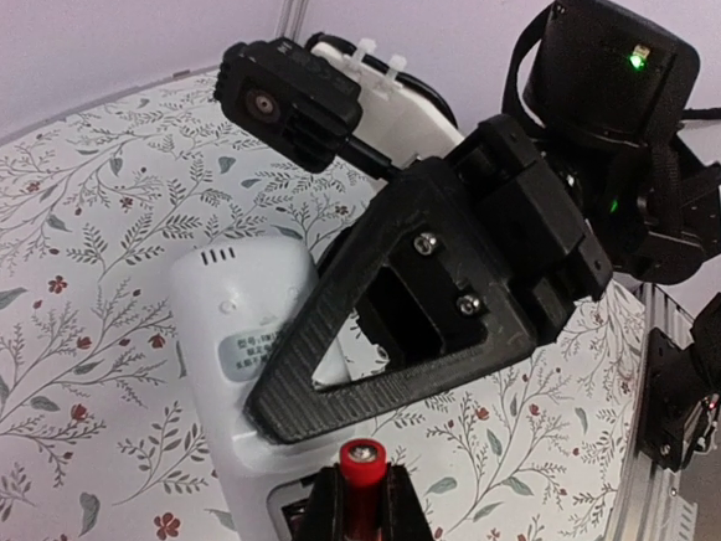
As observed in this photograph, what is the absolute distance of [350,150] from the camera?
14.8 cm

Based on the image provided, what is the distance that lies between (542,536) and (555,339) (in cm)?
24.5

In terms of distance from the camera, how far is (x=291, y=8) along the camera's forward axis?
0.643 metres

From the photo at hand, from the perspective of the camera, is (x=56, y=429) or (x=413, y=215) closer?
(x=413, y=215)

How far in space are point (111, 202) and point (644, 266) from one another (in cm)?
41.3

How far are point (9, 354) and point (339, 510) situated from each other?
290mm

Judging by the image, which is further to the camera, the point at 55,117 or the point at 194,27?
the point at 194,27

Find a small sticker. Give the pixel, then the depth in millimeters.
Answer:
(246, 349), 101 millimeters

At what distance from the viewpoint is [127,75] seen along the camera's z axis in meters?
0.478

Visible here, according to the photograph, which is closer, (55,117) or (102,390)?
(102,390)

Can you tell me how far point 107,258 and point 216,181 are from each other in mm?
141

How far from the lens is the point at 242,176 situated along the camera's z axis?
0.420 metres

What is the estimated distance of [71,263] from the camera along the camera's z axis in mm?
291

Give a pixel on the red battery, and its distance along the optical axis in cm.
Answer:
(362, 470), 8.6 cm

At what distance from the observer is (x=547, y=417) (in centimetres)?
33.6

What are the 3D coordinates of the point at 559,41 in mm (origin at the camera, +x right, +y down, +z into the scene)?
(80, -93, 142)

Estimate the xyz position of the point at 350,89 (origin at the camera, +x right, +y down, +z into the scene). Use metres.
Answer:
(-0.003, -0.063, 0.138)

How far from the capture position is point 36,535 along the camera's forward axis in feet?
0.541

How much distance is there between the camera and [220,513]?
218 mm
